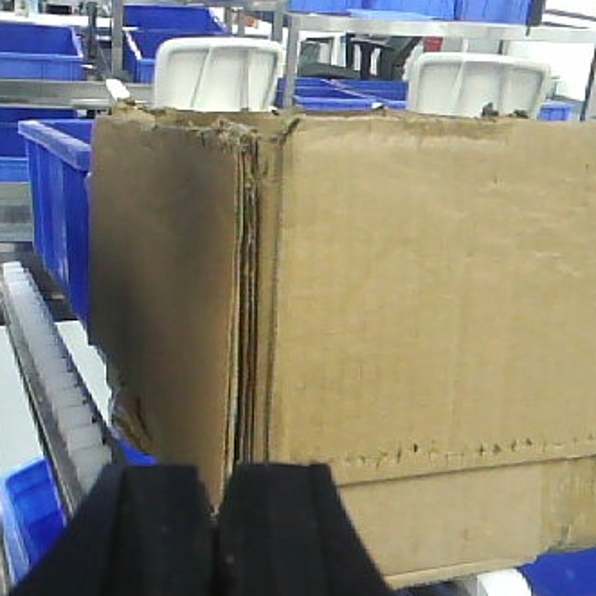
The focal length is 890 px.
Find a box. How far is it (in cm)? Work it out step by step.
Position in the image: (490, 326)
Edges: (437, 576), (447, 119)
Span in the image = √((447 − 437)² + (576 − 119)²) = 457 px
Physical span ≈ 19.5 cm
Depth = focal length × physical span ÷ span in the image = 890 × 19.5 ÷ 457 = 38.0 cm
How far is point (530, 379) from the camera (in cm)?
37.1
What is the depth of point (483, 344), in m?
0.359
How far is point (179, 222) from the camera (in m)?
0.379
